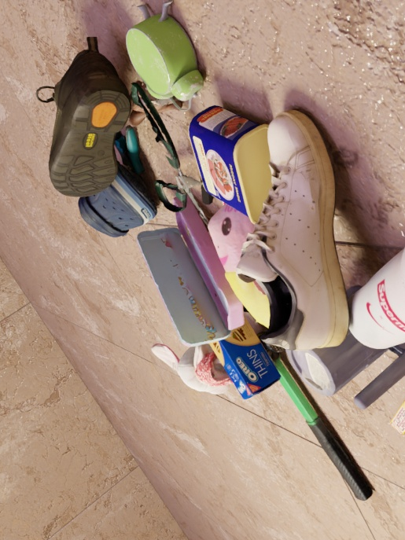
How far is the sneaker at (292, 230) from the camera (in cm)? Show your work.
Opposite edges: (279, 113), (305, 350)
Real span across the line of sight ≈ 23.8 cm
Span in pixels = √((305 - 279)² + (350 - 113)²) = 238 px
Focal length ≈ 720 px
Depth = focal length · real span / span in pixels = 720 · 23.8 / 238 = 72.0 cm
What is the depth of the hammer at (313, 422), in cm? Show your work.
Opposite edges: (265, 344), (368, 499)
Real span across the line of sight ≈ 29.2 cm
Span in pixels = √((368 - 265)² + (499 - 344)²) = 186 px
Depth = focal length · real span / span in pixels = 720 · 29.2 / 186 = 113.0 cm
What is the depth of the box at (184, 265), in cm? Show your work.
Opposite edges: (176, 215), (229, 335)
Real span across the line of sight ≈ 18.1 cm
Span in pixels = √((229 - 176)² + (335 - 215)²) = 131 px
Depth = focal length · real span / span in pixels = 720 · 18.1 / 131 = 99.5 cm
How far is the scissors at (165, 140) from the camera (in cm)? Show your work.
Opposite edges: (131, 84), (204, 222)
Real span across the line of sight ≈ 20.0 cm
Span in pixels = √((204 - 131)² + (222 - 84)²) = 156 px
Depth = focal length · real span / span in pixels = 720 · 20.0 / 156 = 92.3 cm
